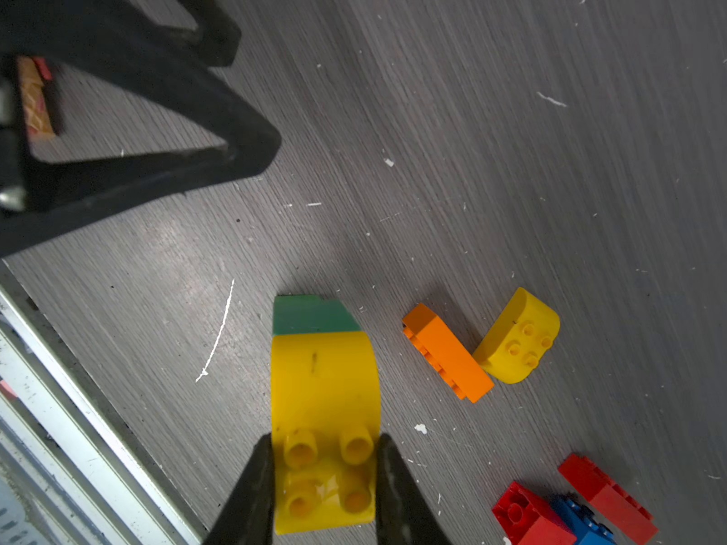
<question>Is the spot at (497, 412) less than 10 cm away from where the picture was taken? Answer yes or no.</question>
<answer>no</answer>
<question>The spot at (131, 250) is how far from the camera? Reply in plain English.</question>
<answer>The scene depth at the spot at (131, 250) is 19.0 cm.</answer>
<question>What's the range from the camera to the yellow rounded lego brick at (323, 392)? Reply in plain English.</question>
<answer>The picture puts the yellow rounded lego brick at (323, 392) at a depth of 8.8 cm.</answer>
